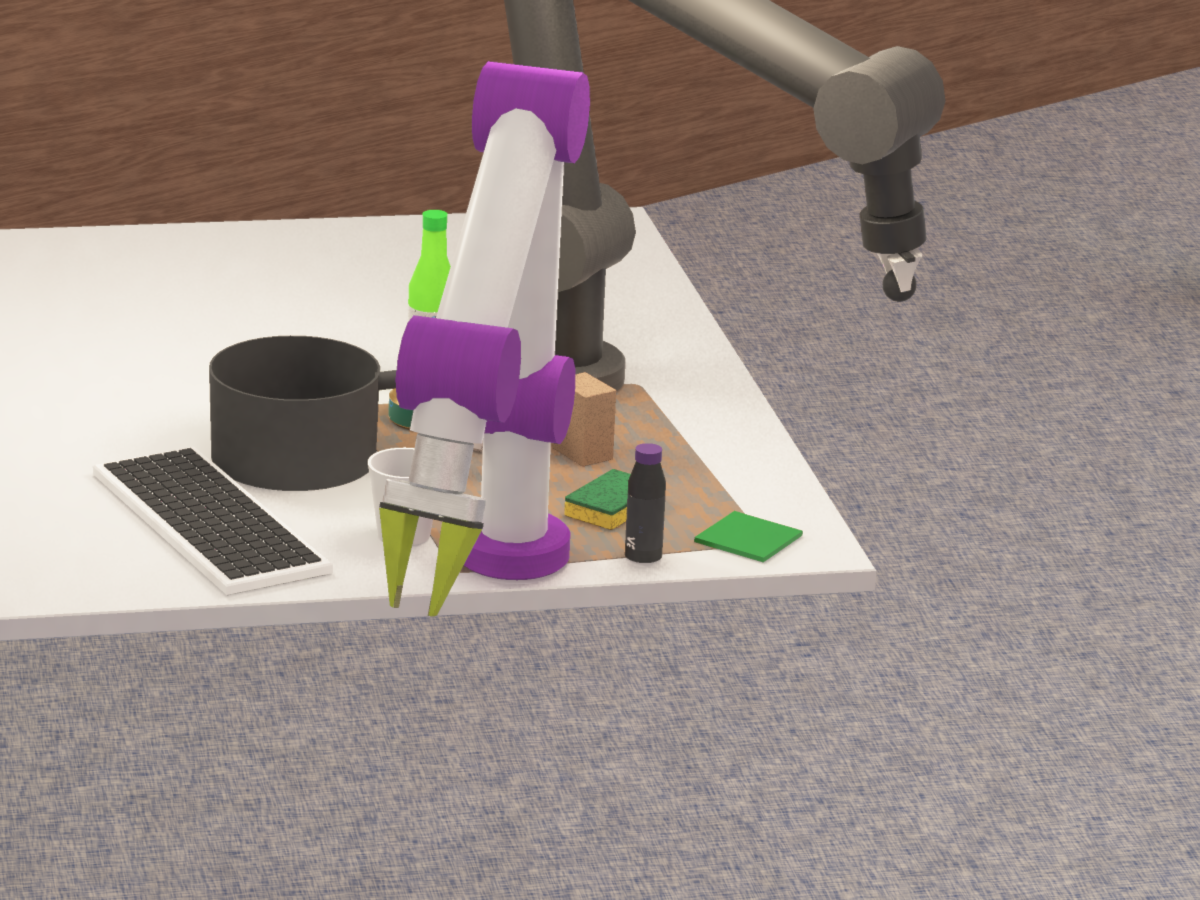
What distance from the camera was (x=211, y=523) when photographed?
442.6 centimetres

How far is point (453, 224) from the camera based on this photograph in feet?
17.687

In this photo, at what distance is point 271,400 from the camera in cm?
451.0

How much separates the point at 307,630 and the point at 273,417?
1756 mm

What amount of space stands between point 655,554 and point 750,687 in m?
1.737

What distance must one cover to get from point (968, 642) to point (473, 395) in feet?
8.147

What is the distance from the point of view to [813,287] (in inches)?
304.00

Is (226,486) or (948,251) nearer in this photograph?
(226,486)

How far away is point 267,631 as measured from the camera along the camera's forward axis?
6.233 metres

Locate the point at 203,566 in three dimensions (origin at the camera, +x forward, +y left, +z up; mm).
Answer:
(4335, 436, -128)

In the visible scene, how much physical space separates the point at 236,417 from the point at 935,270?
11.431ft

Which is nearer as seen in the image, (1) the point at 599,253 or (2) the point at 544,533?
(2) the point at 544,533

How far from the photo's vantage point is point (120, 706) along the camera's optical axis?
235.35 inches

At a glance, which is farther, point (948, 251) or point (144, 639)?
point (948, 251)

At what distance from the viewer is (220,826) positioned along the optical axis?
18.539 feet

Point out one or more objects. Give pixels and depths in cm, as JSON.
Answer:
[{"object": "tile", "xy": [748, 536], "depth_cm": 447.6}, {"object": "bottle", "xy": [645, 506], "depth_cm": 438.6}]

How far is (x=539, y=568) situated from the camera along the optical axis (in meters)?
4.357

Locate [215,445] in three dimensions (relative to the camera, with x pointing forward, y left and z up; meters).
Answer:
(4.595, 0.449, 0.005)
